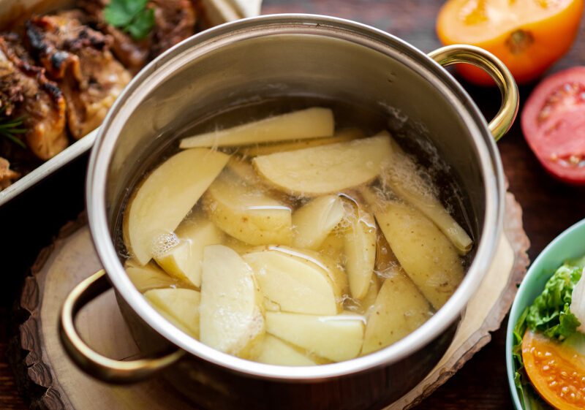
the potato slice seen at x=270, y=130 end-to-end length = 8 centimeters
the roasted chicken piece seen at x=77, y=68_width = 4 centimeters
range to the potato slice seen at x=270, y=130 = 45 centimeters
distance between the roasted chicken piece seen at x=77, y=68 and the potato slice seen at x=270, y=130 = 12 centimeters
